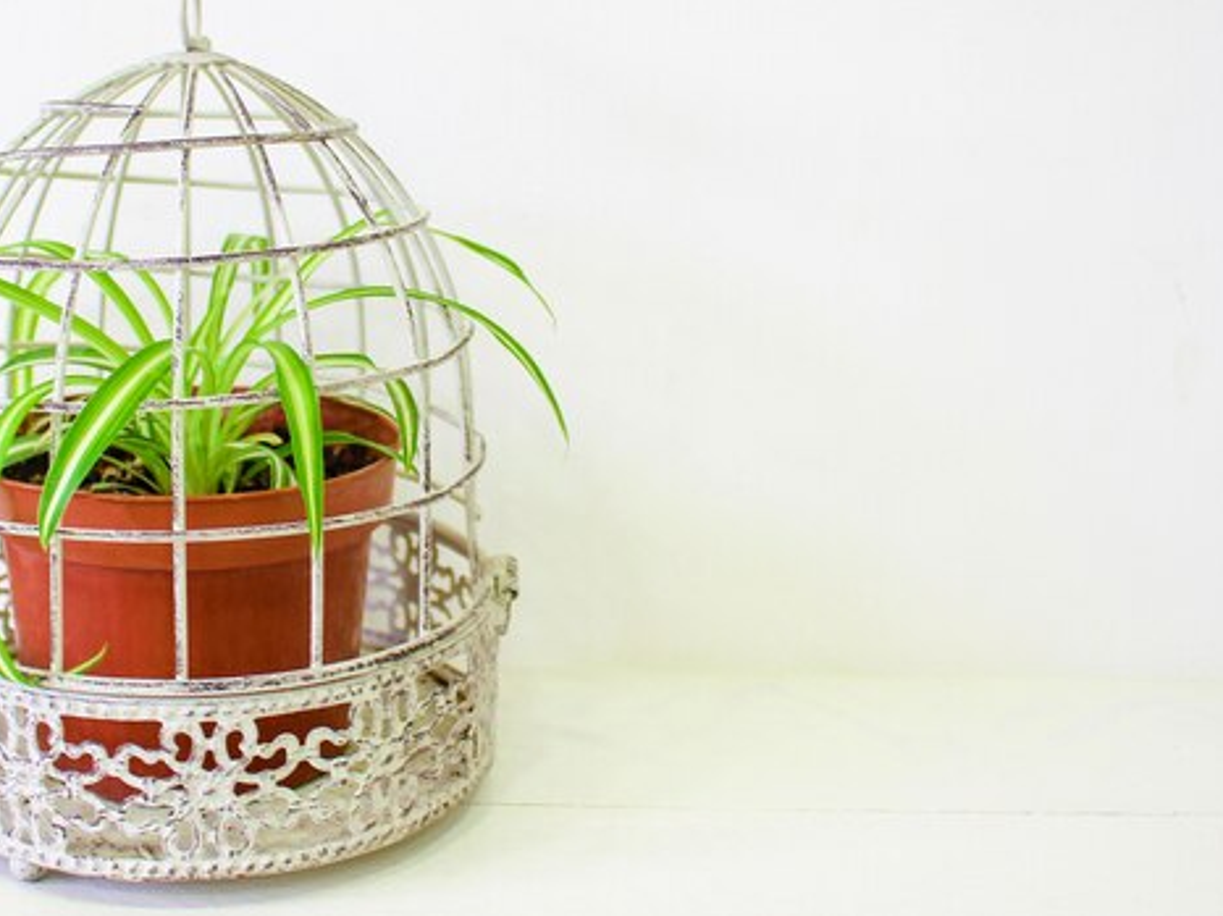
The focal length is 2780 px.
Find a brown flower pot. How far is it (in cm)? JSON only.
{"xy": [221, 589], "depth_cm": 85.4}
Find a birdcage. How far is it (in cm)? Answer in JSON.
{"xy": [200, 568], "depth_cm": 84.7}
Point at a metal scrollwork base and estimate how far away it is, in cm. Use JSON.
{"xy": [208, 746], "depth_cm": 82.5}
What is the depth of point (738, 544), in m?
1.029
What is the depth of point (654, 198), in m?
1.000
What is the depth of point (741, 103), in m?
0.992
